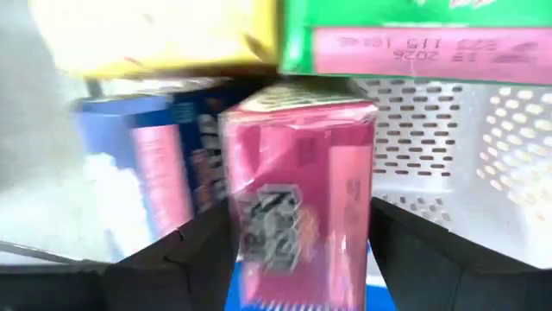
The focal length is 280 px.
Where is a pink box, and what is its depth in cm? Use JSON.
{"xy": [297, 199], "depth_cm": 7.8}
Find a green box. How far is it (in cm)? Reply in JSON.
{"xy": [414, 39], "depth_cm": 5.9}
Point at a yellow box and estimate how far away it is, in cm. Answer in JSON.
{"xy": [156, 35], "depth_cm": 7.5}
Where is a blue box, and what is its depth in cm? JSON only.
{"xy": [147, 164], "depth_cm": 8.9}
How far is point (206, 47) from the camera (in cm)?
7.2
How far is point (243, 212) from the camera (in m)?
0.08
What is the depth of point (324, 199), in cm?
7.7
